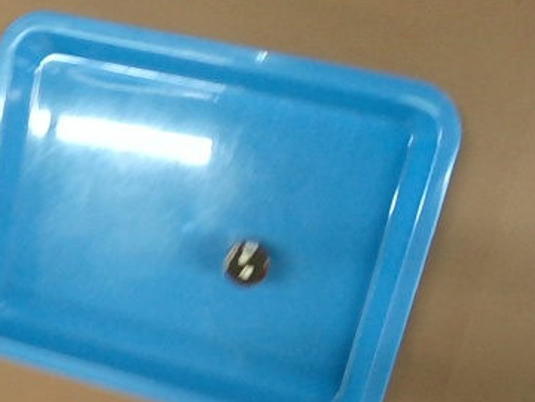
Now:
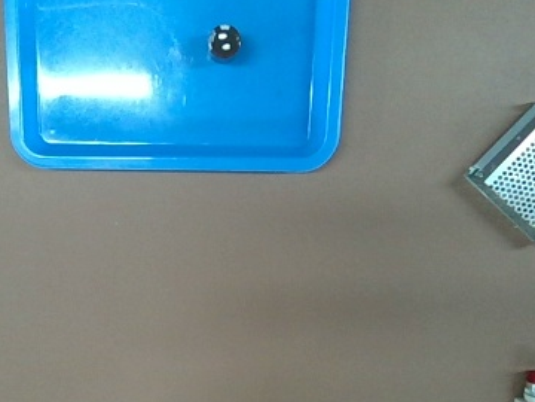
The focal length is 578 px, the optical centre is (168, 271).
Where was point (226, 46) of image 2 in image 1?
[248, 271]
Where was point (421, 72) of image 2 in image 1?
[510, 351]
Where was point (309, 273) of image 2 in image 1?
out of view
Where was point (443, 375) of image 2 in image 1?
out of view
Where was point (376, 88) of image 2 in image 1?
[443, 357]
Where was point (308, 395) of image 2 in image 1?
out of view
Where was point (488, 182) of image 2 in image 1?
out of view
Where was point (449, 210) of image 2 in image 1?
out of view
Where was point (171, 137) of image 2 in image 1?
[158, 354]
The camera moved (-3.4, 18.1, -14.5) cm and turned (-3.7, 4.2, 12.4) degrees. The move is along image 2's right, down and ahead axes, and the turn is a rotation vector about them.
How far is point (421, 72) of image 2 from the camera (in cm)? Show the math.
In image 1: (510, 351)
Lens distortion: small
Corrected for the turn = (510, 351) rotated by (3.7, -4.2, -12.4) degrees = (459, 244)
Shift in y = 244 - 72 = 172 px
Pixels from centre = 244 - 271 = -27 px
Depth = (focal length × move down - pixels from centre × move ahead) / shift = (578 × 18.1 - (-27) × (-14.5)) / 172 = (10461.8 - 391.5) / 172 = 10070.3 / 172 = 58.5 cm
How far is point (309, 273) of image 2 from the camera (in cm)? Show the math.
In image 1: out of view, so can't triangulate
Depth ≈ 63.6 cm
